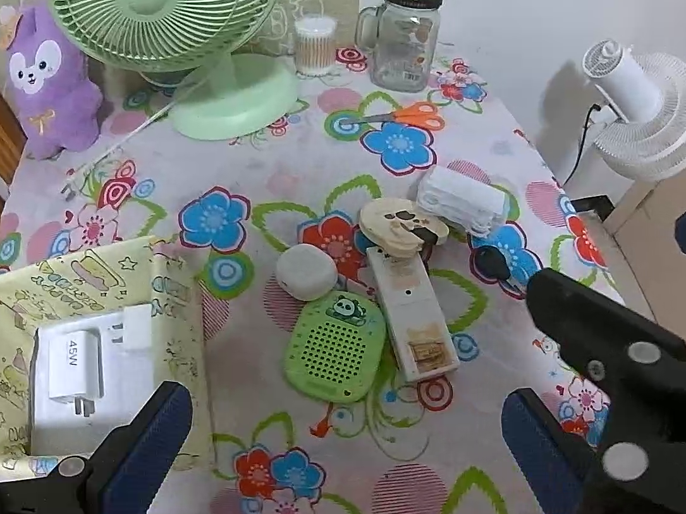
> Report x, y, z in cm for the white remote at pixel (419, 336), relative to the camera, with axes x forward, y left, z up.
(29.6, -5.9, -4.6)
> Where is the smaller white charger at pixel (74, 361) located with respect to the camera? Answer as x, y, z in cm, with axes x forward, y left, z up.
(26.1, 22.3, -7.0)
